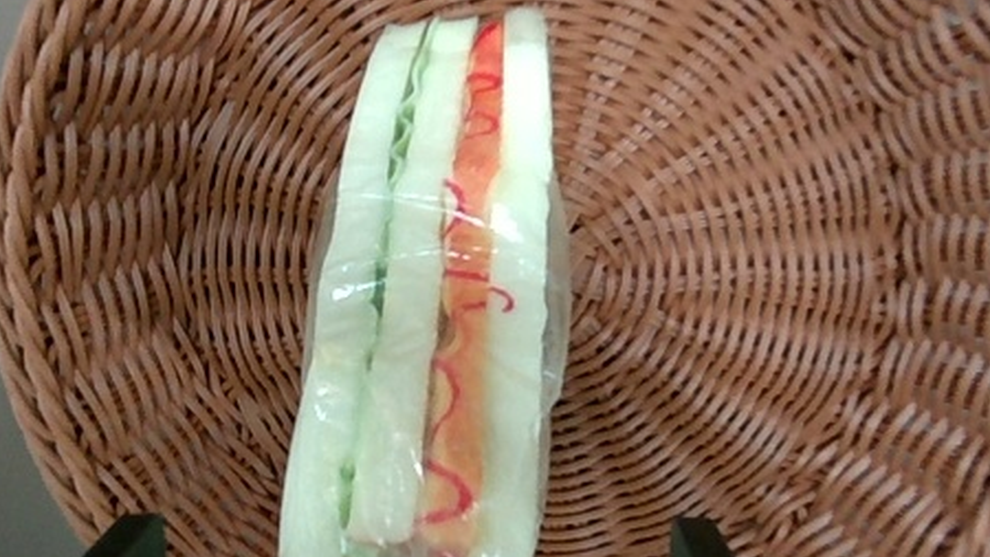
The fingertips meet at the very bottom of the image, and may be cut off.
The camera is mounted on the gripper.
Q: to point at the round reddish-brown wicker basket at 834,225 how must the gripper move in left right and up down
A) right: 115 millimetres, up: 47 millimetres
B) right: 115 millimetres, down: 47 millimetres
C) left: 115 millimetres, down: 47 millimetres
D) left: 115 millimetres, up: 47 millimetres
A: A)
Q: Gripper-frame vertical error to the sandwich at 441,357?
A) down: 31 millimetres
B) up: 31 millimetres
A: B)
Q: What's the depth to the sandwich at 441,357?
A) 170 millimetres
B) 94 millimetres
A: A)
